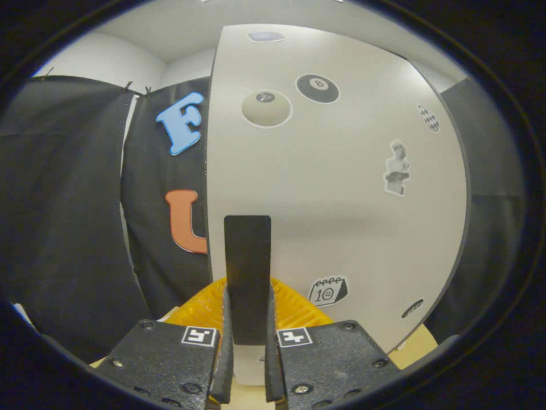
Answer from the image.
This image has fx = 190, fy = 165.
[INFO] the flat black handle at (248, 245) depth (from camera) (millimeters): 127
[INFO] farther one between the spot at (252, 198) and the spot at (147, 276): spot at (147, 276)
[INFO] depth reading for the white shoe cabinet door at (333, 199) (millimeters): 162
[INFO] range to the spot at (389, 241) (millimeters): 168
[INFO] more distant of the spot at (347, 101) / the spot at (137, 114): spot at (137, 114)
[INFO] distance between the spot at (227, 118) and the white shoe cabinet door at (333, 199) (millimeters): 131
[INFO] depth reading for the spot at (264, 177) (millimeters): 159
[INFO] distance camera to the spot at (227, 118) (millimeters): 156
